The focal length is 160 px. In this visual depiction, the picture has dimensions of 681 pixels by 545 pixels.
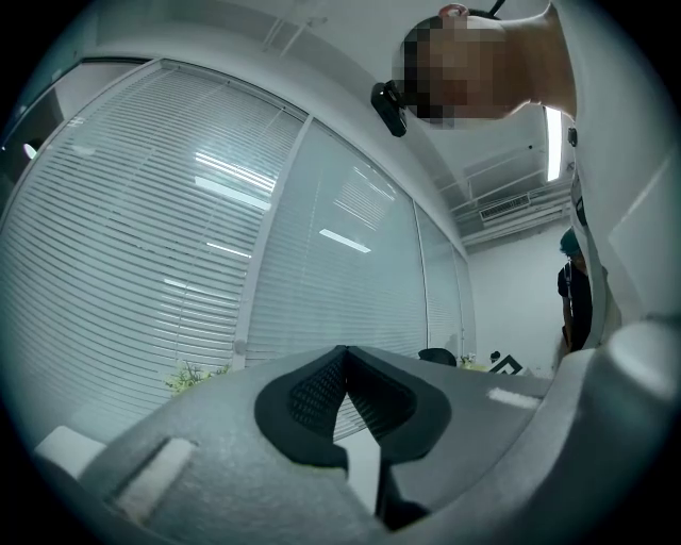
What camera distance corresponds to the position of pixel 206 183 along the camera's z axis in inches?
15.39

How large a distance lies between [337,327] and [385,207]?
845 millimetres

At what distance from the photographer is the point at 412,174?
1.633m

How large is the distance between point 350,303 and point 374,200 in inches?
26.63

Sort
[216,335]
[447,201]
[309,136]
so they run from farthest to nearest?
1. [447,201]
2. [309,136]
3. [216,335]

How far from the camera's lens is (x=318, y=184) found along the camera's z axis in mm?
689

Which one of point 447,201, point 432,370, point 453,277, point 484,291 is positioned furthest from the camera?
point 447,201

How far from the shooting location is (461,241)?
8.785ft

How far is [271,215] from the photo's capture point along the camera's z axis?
0.507m

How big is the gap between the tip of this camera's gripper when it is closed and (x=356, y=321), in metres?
0.561

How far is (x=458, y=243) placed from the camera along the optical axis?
2366 mm

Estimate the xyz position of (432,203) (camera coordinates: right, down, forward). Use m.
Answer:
(1.177, -0.871, 1.831)

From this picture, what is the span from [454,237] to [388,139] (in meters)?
1.804

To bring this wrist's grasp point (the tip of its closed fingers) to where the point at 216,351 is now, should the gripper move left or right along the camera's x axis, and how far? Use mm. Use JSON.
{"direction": "left", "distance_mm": 329}

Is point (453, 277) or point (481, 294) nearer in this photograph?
point (453, 277)

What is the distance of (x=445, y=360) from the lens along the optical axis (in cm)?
78.1

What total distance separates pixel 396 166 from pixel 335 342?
5.323ft

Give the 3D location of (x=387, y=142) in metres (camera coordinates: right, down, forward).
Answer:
(0.506, -1.416, 1.448)

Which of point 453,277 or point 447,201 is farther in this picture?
point 447,201

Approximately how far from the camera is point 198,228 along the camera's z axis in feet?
1.187

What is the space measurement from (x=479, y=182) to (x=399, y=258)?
8.741ft

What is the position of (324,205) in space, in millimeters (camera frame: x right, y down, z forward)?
(-78, -289, 681)

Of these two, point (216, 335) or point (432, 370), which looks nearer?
point (432, 370)

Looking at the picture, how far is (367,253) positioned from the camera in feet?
2.581

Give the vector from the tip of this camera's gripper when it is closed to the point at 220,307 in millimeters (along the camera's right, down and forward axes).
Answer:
(-328, 43, 253)

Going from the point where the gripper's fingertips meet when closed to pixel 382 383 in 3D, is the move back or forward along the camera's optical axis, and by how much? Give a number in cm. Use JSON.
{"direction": "back", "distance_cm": 4.0}

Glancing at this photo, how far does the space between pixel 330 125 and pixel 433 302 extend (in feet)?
4.951
